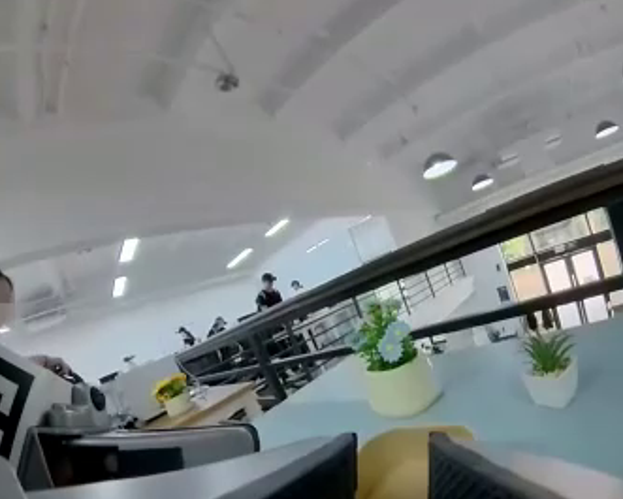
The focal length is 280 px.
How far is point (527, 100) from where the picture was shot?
4037 mm

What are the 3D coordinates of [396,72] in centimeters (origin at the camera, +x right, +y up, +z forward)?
(103.6, 251.2, 362.5)

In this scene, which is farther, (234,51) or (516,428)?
(234,51)

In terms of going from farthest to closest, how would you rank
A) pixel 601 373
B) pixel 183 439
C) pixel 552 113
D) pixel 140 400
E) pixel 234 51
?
pixel 552 113 → pixel 234 51 → pixel 140 400 → pixel 601 373 → pixel 183 439

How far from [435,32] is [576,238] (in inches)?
208.74

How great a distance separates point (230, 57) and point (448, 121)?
3.77 meters

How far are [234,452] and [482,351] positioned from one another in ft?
1.63

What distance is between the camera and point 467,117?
4577mm

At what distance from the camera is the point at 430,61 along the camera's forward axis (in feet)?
11.30

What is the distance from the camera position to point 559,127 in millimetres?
4170

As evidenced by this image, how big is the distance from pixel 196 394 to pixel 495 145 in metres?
6.62

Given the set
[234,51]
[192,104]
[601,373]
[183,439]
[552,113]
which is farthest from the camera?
[552,113]

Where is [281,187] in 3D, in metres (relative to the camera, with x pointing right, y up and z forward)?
(-0.418, 0.838, 3.973)

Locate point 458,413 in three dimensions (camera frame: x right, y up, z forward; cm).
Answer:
(18.5, -21.6, 29.9)

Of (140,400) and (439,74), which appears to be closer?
(140,400)

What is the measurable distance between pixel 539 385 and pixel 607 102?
265.47 inches

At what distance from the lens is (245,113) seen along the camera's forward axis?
3.79 m

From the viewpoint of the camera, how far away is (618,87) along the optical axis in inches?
118.56

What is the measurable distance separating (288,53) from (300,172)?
162.0 centimetres

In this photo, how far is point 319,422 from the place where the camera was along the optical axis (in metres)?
0.49

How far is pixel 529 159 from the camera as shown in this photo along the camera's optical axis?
4932 millimetres

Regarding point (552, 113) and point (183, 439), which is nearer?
point (183, 439)

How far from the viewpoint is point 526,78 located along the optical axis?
3587 millimetres
